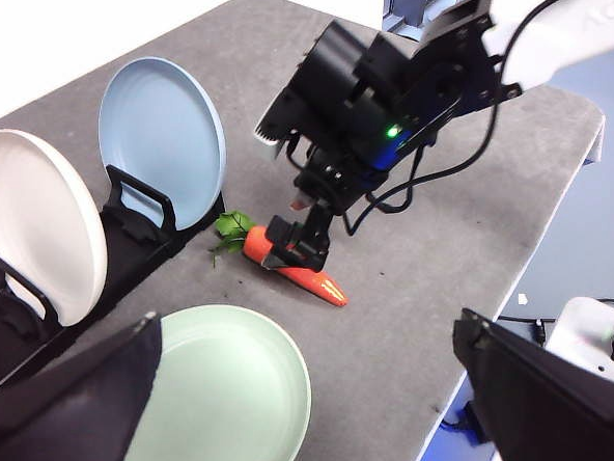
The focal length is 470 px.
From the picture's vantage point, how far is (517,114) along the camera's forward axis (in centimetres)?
76.2

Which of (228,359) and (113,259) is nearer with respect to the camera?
(228,359)

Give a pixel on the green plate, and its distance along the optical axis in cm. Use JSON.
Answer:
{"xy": [221, 398], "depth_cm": 45.5}

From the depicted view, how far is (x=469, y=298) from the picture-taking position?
0.53m

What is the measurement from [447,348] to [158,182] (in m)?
0.39

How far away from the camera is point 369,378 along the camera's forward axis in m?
0.47

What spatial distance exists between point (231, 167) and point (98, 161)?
19.7cm

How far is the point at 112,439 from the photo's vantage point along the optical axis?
0.10 m

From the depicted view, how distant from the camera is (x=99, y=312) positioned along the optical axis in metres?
0.52

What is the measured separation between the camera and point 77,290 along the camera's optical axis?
47.6cm

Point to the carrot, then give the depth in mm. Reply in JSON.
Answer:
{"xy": [298, 275], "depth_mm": 529}

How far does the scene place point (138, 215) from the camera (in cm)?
58.5

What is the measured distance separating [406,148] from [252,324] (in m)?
0.24

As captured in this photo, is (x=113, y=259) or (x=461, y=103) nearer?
(x=461, y=103)

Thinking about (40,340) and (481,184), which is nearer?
(40,340)

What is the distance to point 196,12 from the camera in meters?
1.02

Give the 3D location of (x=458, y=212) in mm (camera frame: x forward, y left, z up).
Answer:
(621, -200, 24)

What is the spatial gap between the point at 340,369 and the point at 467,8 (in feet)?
1.11

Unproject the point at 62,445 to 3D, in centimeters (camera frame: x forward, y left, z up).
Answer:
(8.7, 4.5, -4.0)
